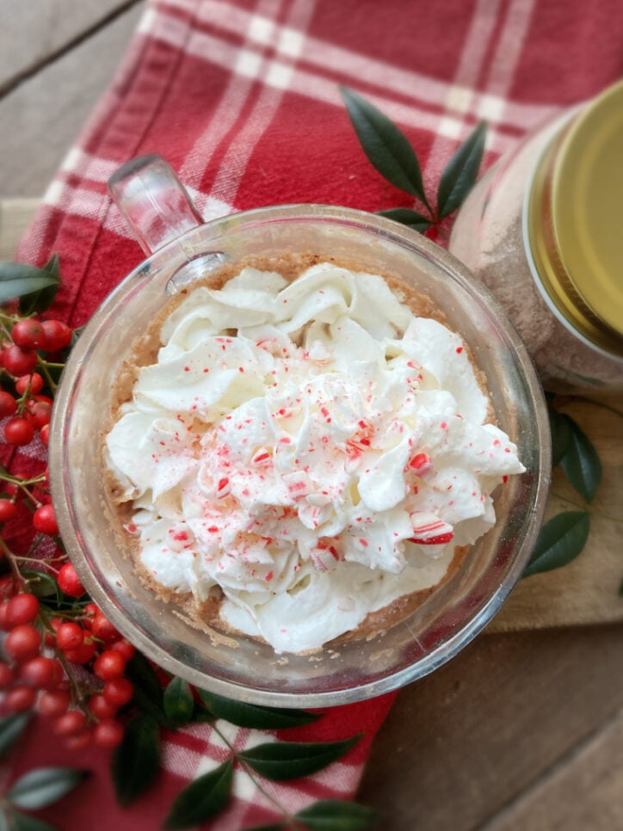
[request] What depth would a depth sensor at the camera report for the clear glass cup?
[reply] 9.8 inches
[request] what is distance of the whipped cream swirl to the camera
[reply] 8.8 inches
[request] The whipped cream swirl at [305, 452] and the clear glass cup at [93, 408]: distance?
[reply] 2.2 inches
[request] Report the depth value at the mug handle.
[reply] 9.7 inches
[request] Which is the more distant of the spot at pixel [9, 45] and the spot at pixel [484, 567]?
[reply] the spot at pixel [9, 45]
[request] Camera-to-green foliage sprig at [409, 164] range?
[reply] 10.7 inches
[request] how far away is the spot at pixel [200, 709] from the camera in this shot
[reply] 10.3 inches
